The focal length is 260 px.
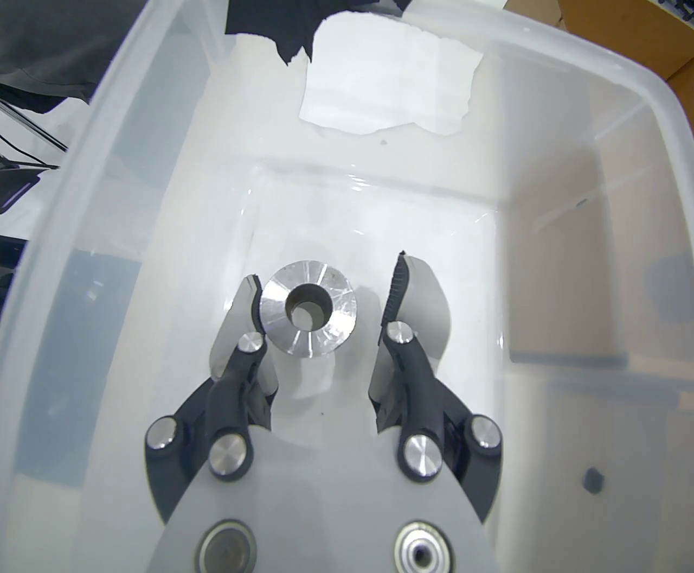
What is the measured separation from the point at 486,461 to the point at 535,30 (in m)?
0.143

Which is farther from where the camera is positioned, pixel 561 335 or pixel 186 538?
pixel 561 335

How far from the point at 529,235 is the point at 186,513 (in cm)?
19.4

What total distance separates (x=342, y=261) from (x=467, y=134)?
9.6 centimetres

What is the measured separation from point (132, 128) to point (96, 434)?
151 millimetres

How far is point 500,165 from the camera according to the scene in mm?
148

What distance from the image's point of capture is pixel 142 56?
68 millimetres

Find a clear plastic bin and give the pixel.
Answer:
(624, 71)

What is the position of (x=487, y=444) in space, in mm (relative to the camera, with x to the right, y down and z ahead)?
(39, 44, 65)

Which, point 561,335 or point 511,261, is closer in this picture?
point 561,335

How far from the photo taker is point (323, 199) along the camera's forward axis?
0.554 feet

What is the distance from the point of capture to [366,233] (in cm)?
16.6

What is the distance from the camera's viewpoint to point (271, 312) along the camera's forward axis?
4.02 inches

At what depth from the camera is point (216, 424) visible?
64 millimetres

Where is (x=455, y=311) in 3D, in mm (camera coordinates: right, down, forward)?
(73, 22, 160)

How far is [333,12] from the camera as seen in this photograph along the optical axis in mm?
88

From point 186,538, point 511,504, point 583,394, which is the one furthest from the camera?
point 511,504

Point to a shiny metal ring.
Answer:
(331, 326)

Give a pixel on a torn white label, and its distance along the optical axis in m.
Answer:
(386, 76), 0.108 m

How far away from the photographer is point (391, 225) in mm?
169
